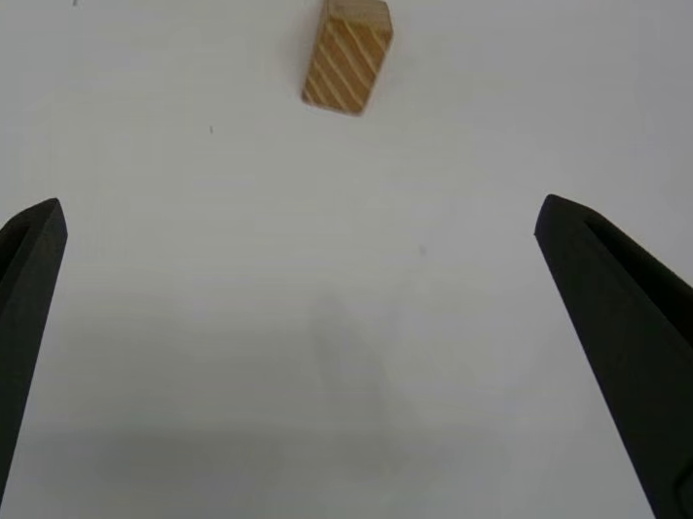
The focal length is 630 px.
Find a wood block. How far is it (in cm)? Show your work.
Position in the image: (356, 24)
Opposite edges: (316, 44), (383, 61)
Span in pixels = √((383 − 316)² + (61 − 44)²) = 69 px
True span ≈ 2.5 cm
Depth = focal length × true span / span in pixels = 630 × 2.5 / 69 = 22.8 cm
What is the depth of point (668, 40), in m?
0.260
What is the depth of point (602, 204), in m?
0.253
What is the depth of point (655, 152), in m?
0.257
